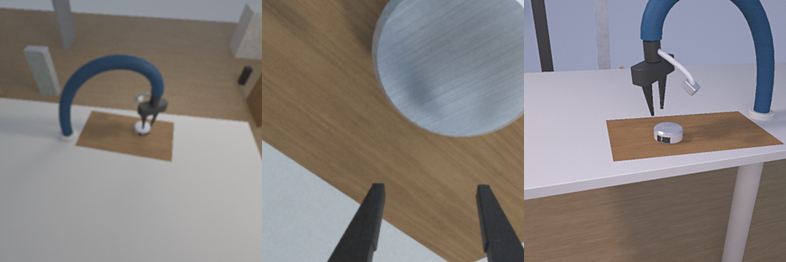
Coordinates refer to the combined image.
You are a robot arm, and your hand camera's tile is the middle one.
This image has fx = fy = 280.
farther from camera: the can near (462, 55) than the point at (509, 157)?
No.
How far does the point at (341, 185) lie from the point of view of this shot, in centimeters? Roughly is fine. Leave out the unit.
26
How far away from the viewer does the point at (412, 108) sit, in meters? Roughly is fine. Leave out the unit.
0.15
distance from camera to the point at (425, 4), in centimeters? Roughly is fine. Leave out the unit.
12
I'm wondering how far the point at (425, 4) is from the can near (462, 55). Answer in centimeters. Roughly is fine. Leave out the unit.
3
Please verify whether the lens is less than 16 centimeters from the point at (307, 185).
No.
